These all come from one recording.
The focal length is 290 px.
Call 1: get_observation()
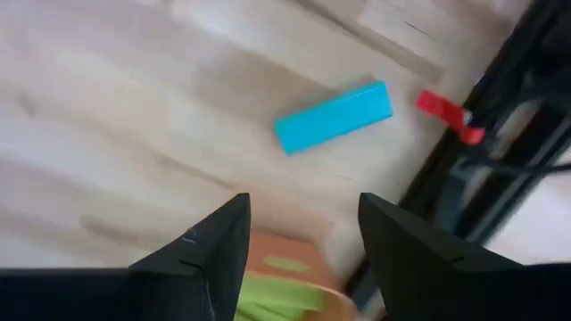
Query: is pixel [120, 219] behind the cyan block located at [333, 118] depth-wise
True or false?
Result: true
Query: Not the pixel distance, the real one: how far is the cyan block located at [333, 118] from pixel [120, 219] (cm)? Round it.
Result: 18 cm
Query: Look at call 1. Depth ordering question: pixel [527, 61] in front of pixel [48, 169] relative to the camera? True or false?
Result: true
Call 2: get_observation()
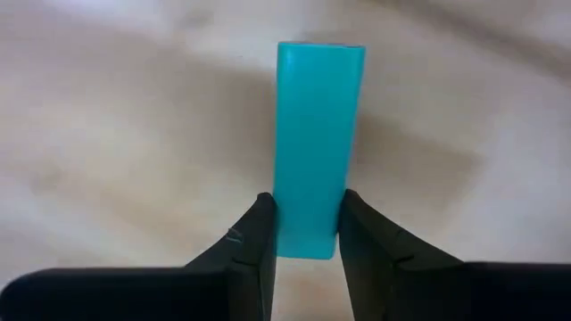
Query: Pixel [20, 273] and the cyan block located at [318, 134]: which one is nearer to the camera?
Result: the cyan block located at [318, 134]
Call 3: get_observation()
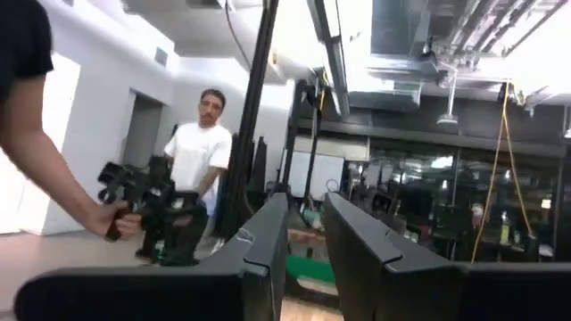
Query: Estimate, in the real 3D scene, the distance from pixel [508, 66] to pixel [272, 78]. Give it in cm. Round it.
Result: 330 cm
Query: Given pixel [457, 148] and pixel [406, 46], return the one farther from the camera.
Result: pixel [457, 148]
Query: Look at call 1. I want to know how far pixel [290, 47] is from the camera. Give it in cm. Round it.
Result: 19 cm
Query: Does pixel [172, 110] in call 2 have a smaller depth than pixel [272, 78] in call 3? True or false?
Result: true
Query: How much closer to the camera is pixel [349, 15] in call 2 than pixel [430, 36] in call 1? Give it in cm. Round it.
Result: 9 cm
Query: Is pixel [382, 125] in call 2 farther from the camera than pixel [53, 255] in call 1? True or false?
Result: false
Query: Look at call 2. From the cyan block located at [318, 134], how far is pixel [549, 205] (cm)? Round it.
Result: 10 cm
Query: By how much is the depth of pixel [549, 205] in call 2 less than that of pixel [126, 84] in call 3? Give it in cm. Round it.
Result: 411 cm
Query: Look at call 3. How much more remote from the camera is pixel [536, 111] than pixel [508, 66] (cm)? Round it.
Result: 68 cm
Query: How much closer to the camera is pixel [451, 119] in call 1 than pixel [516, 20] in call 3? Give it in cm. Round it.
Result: 300 cm
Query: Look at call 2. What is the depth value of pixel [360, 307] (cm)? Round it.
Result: 8 cm
